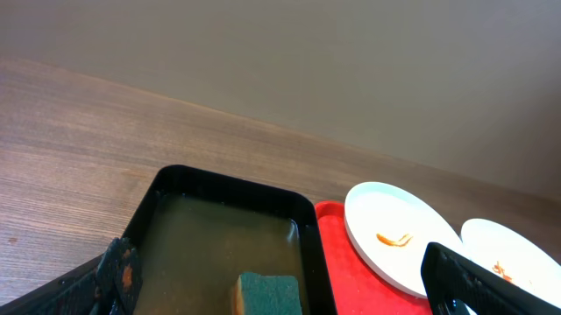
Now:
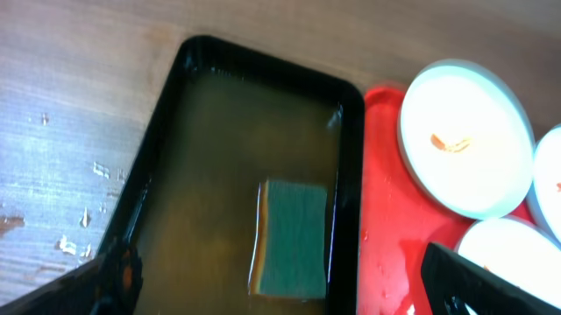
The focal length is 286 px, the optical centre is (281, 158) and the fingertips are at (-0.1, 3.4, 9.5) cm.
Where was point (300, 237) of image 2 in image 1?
out of view
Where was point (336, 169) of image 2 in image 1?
[301, 269]
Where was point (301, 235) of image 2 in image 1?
out of view
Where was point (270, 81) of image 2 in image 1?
[232, 201]
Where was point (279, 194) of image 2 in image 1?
[252, 284]
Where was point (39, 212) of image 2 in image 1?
out of view
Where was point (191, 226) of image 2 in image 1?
out of view
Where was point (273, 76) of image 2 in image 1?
[234, 196]
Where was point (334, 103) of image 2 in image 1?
[287, 218]
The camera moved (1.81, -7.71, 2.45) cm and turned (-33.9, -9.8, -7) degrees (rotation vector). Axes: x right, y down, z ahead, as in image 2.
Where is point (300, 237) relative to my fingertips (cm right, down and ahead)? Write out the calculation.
Match in image 1: out of view, so can't triangulate
Estimated depth ≈ 23.3 cm
Right of the camera = (x - centre x) * depth / focal length = (300 - 281) * 23.3 / 286 = 1.5 cm
Down from the camera = (y - centre y) * depth / focal length = (237 - 158) * 23.3 / 286 = 6.4 cm
Offset = (right, down, depth) - fingertips = (1.5, 6.4, 23.3) - (-0.1, 3.4, 9.5) = (1.6, 3.0, 13.8) cm
Between the fingers? no
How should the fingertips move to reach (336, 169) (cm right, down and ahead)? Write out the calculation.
Match in image 1: (301, 269)
Lens distortion: small
Without the rotation = (301, 269) rotated by (33.9, 9.8, 7) degrees = (347, 99)
Shift in y = 99 - 169 = -70 px
Pixels from centre = 99 - 158 = -59 px
Depth = (focal length * move down - pixels from centre * move ahead) / shift = (286 * (-7.71) - (-59) * 2.45) / (-70) = (-2205.06 - (-144.55)) / (-70) = -2060.51 / (-70) = 29.4 cm
Right of the camera = (x - centre x) * depth / focal length = (336 - 281) * 29.4 / 286 = 5.7 cm
Down from the camera = (y - centre y) * depth / focal length = (169 - 158) * 29.4 / 286 = 1.1 cm
Offset = (right, down, depth) - fingertips = (5.7, 1.1, 29.4) - (-0.1, 3.4, 9.5) = (5.8, -2.3, 19.9) cm
Between the fingers? no
